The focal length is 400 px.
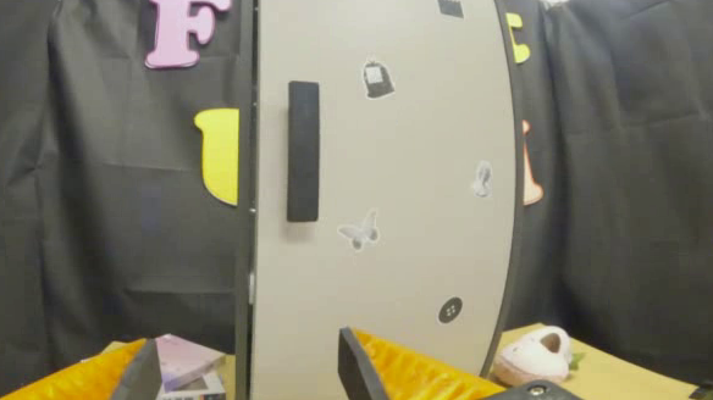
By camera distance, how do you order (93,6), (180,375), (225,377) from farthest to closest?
(93,6)
(225,377)
(180,375)

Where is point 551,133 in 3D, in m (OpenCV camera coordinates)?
(0.703, -0.217, 1.224)

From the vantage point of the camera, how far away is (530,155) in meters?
1.203

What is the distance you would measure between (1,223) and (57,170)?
0.272 meters

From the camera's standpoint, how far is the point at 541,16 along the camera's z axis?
48.36 inches

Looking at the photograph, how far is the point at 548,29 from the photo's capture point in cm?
122.0

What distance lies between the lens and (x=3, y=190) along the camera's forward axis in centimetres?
70.6

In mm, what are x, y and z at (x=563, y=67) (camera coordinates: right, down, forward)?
(794, -472, 1191)

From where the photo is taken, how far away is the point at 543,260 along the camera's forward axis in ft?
4.042

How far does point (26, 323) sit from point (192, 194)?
0.673 m

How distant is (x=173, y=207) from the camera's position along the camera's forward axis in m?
0.983

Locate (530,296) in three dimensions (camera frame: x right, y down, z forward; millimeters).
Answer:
(632, 401, 1230)

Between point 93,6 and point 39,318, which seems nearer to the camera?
point 39,318

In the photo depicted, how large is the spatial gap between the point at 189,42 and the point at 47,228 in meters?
0.829

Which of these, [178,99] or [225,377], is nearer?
[225,377]

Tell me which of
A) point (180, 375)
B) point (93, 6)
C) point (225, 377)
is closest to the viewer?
point (180, 375)

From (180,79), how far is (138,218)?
510 millimetres

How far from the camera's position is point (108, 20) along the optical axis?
975mm

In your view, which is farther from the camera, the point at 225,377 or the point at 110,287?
the point at 110,287

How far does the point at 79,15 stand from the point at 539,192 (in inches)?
69.09

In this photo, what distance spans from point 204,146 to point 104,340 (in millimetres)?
765

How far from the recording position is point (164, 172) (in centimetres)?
98.5

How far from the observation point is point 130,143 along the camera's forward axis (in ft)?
3.166
